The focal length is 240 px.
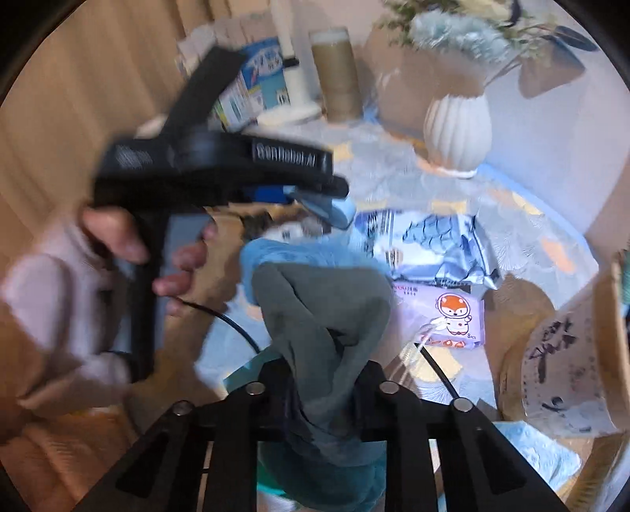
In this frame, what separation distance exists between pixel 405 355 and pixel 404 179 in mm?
202

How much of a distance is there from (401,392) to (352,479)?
5.5 cm

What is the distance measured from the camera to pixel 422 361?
153mm

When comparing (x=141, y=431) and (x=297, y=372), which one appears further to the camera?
(x=141, y=431)

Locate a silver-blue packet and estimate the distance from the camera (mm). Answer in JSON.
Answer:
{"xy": [425, 244], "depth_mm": 155}

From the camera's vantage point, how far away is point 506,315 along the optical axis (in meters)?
0.153

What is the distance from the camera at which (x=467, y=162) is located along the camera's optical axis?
0.739ft

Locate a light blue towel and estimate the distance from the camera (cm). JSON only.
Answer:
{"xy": [284, 252], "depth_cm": 14.7}

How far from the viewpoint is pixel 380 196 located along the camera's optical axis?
248 millimetres

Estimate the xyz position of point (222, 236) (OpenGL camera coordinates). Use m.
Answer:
(-0.109, 0.049, -0.262)

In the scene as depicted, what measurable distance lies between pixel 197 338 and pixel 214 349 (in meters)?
0.023

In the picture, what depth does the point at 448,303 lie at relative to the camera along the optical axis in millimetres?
153

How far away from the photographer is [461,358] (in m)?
0.147

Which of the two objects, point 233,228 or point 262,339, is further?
point 233,228

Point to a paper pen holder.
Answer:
[567, 355]

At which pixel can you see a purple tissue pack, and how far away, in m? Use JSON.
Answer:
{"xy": [445, 315], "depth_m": 0.149}

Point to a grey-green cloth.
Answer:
(319,315)

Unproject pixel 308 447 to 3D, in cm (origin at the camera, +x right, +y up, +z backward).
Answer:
(-0.4, -7.1, -8.5)

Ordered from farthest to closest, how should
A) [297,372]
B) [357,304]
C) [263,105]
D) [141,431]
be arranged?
[263,105] > [141,431] > [357,304] > [297,372]

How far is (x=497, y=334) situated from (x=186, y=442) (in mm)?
204

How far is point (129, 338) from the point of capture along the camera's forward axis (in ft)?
0.326

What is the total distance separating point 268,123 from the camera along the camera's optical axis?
0.416m
